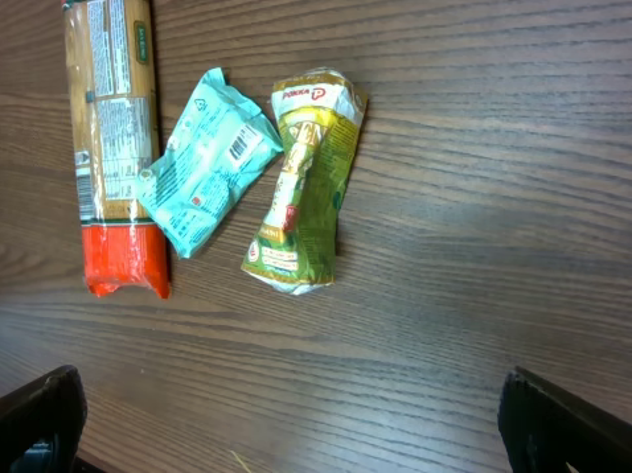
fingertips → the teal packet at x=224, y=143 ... 0.240 metres.
